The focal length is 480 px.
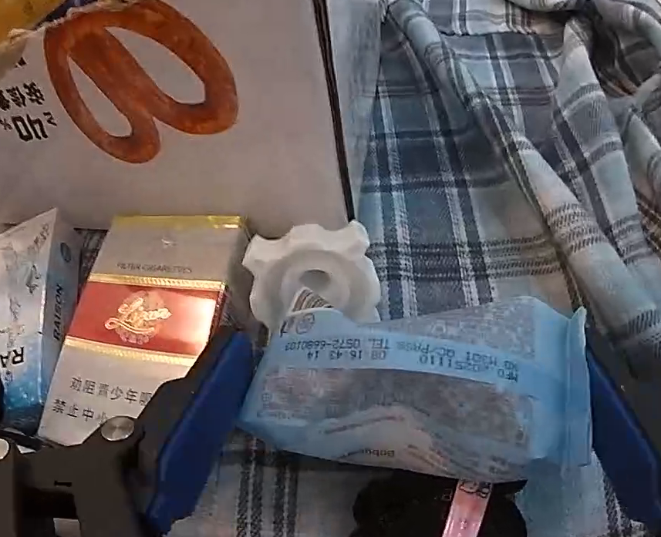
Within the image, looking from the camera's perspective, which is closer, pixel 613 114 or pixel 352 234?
pixel 352 234

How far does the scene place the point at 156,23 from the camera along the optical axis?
0.345 ft

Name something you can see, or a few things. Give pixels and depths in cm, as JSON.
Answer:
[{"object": "smaller blue wipe packet", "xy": [414, 384], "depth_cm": 9.3}, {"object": "open cardboard box", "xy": [150, 124], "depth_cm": 13.5}, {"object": "pale blue RAISON box", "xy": [11, 301], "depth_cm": 15.3}, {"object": "blue-and-white plaid cloth", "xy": [560, 124], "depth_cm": 16.9}, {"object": "red cigarette carton", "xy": [150, 301], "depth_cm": 14.4}, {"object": "white plastic knob", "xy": [312, 276], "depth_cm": 13.3}]

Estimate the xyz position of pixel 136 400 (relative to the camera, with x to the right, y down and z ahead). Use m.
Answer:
(-0.057, 0.039, 0.126)

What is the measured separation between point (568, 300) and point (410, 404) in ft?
0.259

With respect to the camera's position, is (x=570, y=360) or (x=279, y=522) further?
(x=279, y=522)

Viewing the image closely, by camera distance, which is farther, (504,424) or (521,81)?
(521,81)

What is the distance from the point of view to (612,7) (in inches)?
6.74

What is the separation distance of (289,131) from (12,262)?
13.3cm

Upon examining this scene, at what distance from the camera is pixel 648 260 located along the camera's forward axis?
13.2 centimetres

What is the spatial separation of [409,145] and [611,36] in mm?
120

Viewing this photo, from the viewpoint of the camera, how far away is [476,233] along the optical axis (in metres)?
0.164

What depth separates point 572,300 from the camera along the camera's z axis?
141mm

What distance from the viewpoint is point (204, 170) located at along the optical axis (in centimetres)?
14.6

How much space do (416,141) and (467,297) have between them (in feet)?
0.259

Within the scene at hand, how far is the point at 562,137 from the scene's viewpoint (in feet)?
0.545

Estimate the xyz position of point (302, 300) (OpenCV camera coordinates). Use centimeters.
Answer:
(-0.7, 0.8, 12.0)

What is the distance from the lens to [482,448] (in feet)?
0.290
